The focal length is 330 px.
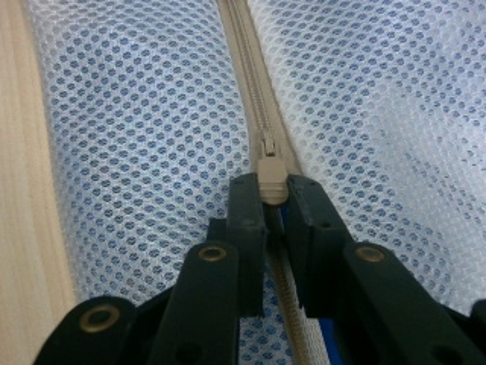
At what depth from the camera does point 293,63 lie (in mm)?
128

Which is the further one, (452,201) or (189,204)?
(452,201)

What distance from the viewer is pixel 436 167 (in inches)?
5.04

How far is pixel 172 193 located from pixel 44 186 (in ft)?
0.210

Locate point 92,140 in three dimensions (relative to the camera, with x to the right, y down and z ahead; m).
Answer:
(-0.048, -0.013, 0.104)

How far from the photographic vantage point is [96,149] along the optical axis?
0.103 m

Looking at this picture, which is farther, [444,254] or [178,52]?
[178,52]

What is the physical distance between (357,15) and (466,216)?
0.298ft

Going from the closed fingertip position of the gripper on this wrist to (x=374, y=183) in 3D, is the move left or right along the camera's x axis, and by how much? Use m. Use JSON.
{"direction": "right", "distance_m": 0.033}

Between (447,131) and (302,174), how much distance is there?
0.072 metres

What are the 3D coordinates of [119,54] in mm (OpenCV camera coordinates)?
(-47, -48, 124)

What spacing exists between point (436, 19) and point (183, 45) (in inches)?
4.12

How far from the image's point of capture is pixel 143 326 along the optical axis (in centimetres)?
6.0

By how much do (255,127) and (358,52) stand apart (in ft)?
0.191

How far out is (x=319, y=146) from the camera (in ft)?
0.347

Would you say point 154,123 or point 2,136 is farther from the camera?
point 2,136

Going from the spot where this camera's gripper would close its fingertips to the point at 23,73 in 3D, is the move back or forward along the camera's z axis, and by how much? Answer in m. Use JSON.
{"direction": "forward", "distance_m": 0.021}

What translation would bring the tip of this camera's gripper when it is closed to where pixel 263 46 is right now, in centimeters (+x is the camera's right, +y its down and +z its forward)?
(-0.1, -6.0, 1.8)

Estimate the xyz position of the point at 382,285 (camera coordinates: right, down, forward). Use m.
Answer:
(0.025, 0.018, 0.059)

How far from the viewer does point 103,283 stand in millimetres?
95

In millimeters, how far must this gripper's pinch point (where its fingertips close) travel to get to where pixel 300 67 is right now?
56

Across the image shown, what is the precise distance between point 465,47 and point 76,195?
15.9 cm

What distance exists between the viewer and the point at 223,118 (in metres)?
0.105

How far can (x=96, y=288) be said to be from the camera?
9.6 centimetres

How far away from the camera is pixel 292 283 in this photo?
9.4 cm
